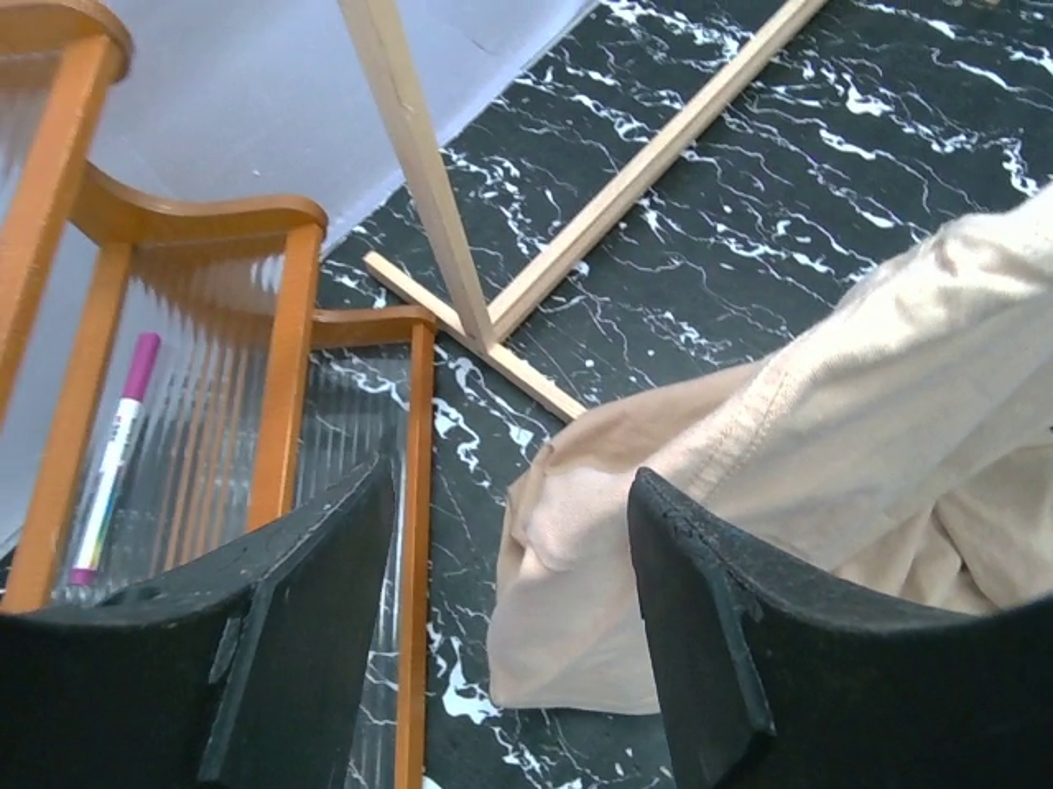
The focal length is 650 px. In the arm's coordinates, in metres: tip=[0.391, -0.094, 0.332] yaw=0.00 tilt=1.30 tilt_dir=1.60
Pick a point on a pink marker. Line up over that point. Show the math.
Pink marker: at (129, 410)
Going straight down, the gripper lands at: (554, 621)
Gap right in the image ~ -0.227 m
Gap up in the image ~ 0.094 m
Image right, in the arm's axes = (cos(yaw), sin(yaw)) = (cos(0.00), sin(0.00)) = (1.000, 0.000)
Image up, in the arm's axes = (-sin(yaw), cos(yaw)) = (0.000, 1.000)
Move = gap right * image right + gap up * image up = -0.227 * (1.000, 0.000) + 0.094 * (0.000, 1.000) = (-0.227, 0.094) m
Goal = tip + move = (0.391, -0.094) + (-0.227, 0.094) = (0.164, 0.000) m
Distance to move = sqrt((-0.227)**2 + 0.094**2) = 0.246 m
Already lined up (within 0.02 m)? 0.246 >= 0.02, so no
